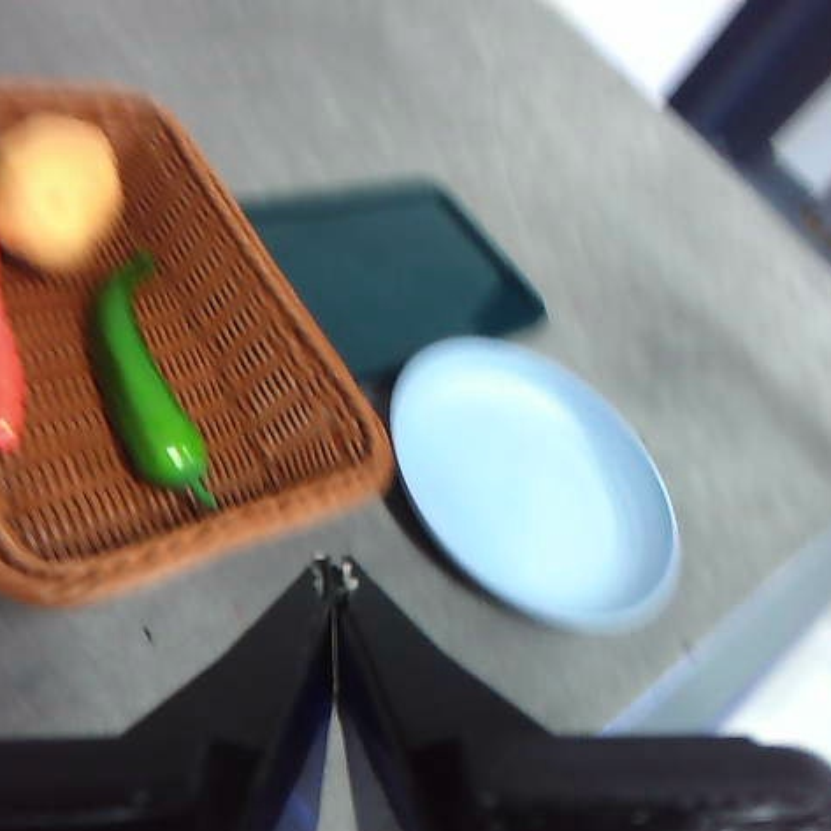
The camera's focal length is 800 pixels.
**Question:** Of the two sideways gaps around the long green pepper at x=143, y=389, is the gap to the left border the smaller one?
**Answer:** yes

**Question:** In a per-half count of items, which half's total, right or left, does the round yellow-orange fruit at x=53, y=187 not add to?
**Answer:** right

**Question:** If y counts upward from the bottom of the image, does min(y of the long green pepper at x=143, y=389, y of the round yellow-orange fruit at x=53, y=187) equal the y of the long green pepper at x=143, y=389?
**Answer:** yes

